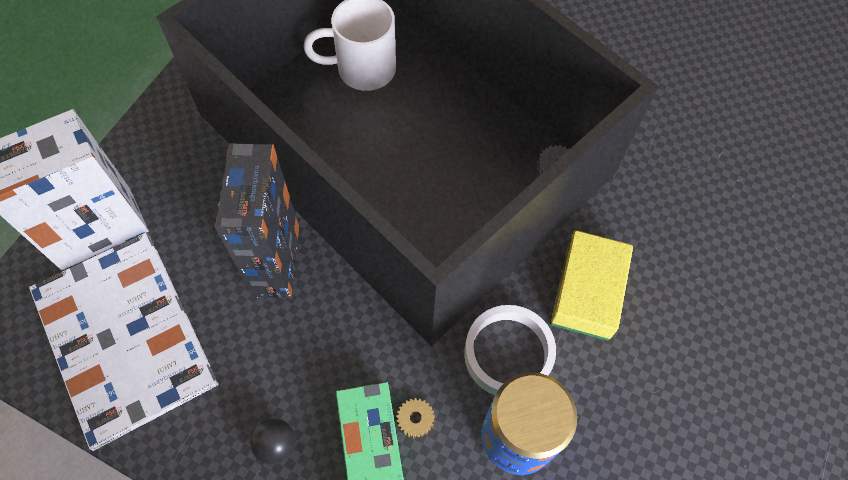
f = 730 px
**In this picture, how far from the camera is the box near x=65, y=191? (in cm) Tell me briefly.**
Depth: 69.2 cm.

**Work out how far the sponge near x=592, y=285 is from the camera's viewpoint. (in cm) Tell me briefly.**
75.6 cm.

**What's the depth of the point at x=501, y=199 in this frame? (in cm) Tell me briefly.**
83.6 cm or so.

